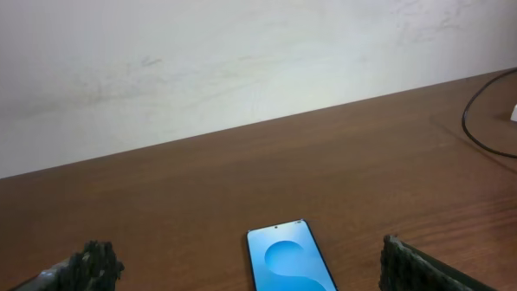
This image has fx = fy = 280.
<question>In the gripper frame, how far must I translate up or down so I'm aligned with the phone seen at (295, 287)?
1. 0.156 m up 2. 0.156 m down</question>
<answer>2. 0.156 m down</answer>
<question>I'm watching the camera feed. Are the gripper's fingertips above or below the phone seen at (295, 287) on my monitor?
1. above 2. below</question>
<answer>1. above</answer>
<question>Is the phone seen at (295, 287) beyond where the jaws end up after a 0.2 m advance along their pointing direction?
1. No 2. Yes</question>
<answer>1. No</answer>
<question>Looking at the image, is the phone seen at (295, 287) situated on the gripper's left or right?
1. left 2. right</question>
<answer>2. right</answer>
